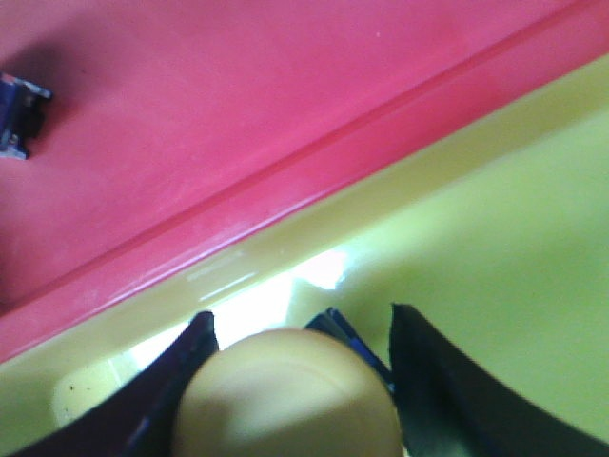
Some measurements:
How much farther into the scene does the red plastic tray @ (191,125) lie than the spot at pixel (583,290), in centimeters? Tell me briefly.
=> The gap is 2.9 cm.
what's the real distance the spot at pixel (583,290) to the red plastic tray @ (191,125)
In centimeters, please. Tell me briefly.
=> Approximately 14.4 cm.
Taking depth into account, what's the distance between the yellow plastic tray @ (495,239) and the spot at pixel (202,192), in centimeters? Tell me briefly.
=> I'd say 10.3 cm.
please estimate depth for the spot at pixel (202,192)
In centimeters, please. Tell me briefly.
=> The spot at pixel (202,192) sits about 17.2 cm away.
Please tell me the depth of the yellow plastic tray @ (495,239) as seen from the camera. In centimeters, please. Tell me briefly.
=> Somewhere near 15.3 cm.
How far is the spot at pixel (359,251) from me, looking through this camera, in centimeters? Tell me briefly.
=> The depth is 16.2 cm.
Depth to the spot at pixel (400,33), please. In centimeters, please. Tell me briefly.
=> Somewhere near 16.1 cm.
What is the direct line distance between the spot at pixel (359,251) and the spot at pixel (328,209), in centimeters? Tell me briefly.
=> I'd say 2.6 cm.
